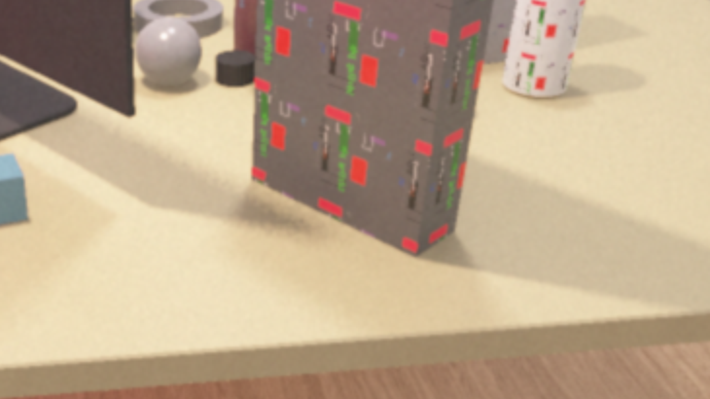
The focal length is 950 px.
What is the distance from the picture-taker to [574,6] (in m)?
1.002

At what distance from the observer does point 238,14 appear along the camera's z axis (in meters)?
1.045

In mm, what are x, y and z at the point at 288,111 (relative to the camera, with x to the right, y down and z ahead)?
(-55, -73, 789)

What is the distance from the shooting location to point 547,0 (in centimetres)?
99.4

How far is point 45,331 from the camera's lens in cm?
63.7

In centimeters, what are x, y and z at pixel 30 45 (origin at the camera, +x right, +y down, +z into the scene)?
(-28.9, -13.9, 81.2)

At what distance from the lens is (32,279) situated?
68.8 centimetres

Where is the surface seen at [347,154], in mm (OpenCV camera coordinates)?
(-7, -36, 767)

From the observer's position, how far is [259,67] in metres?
0.792

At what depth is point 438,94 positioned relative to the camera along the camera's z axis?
0.693 metres

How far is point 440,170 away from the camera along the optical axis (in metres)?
0.740

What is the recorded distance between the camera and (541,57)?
40.28 inches

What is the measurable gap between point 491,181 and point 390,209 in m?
0.155
